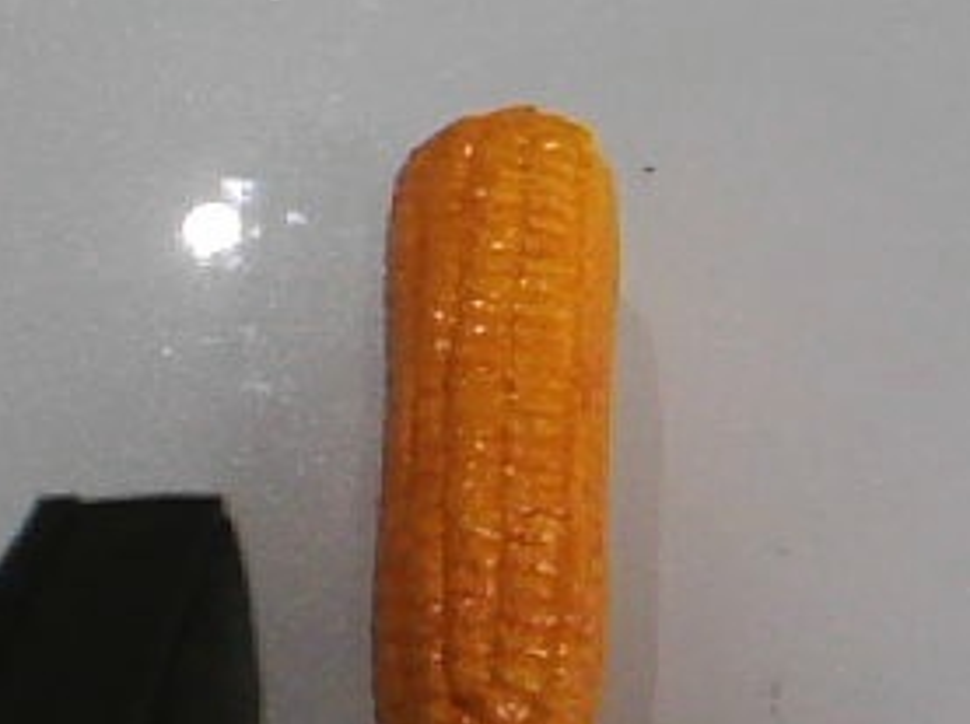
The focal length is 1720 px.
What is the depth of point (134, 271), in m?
0.351
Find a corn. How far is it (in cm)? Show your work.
Pixel: (506, 211)
Edge pixels: (381, 490), (602, 495)
Size in pixels = sqrt((602 - 381)^2 + (495 - 490)^2) = 221 px
Real size ≈ 3.7 cm
Depth = focal length * real size / size in pixels = 1720 * 3.7 / 221 = 28.8 cm
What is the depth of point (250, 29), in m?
0.385
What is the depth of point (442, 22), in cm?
38.8
